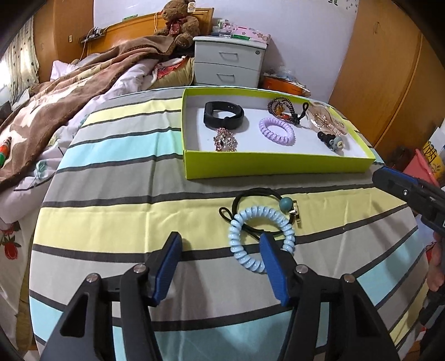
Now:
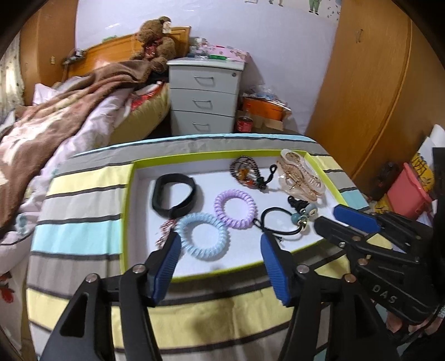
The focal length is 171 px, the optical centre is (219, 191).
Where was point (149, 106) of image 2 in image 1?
[174, 76]
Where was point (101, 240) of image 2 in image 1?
[148, 146]
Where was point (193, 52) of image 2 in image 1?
[216, 31]
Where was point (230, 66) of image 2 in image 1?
[254, 45]
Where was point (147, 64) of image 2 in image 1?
[172, 39]
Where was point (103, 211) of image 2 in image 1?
[149, 127]
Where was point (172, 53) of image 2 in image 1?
[197, 31]
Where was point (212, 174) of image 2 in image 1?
[252, 109]
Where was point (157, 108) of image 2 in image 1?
[182, 79]
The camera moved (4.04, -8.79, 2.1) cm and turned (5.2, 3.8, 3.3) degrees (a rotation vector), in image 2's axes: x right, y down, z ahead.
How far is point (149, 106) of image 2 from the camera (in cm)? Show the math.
Match in image 1: (174, 76)
Lens distortion: too large to triangulate
Depth ≈ 74.3 cm
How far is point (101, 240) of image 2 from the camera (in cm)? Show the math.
Match in image 1: (148, 146)
Lens distortion: too large to triangulate
Depth ≈ 15.9 cm
